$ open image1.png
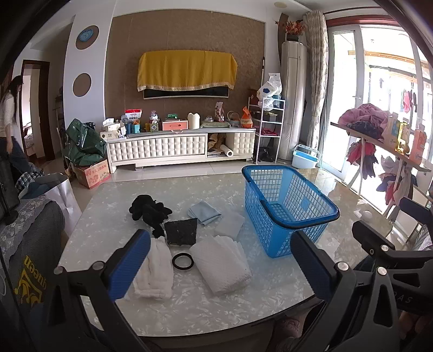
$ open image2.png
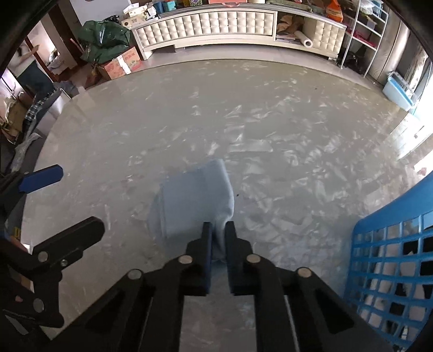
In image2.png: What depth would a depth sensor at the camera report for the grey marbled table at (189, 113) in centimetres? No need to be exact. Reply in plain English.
About 19 centimetres from the camera.

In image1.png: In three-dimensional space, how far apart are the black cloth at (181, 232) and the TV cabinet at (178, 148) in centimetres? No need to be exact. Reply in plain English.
It's about 141 centimetres.

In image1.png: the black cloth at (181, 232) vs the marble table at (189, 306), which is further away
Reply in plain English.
The black cloth, I'd say.

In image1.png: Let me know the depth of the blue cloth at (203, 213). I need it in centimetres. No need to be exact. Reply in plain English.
Somewhere near 48 centimetres.

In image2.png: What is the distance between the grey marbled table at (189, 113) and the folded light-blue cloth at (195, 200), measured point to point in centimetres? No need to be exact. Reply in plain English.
~12 centimetres

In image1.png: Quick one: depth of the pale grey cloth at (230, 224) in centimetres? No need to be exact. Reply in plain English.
42 centimetres.

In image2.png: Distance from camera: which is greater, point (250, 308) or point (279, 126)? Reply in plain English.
That's point (279, 126).

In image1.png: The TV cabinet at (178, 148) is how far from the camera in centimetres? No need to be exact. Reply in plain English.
Approximately 169 centimetres.

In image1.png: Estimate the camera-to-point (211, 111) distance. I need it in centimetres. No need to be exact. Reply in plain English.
It's roughly 188 centimetres from the lens.

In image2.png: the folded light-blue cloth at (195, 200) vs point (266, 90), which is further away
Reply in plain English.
Looks like point (266, 90).

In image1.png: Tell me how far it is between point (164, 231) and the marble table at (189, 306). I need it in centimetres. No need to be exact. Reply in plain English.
Estimated: 21 centimetres.

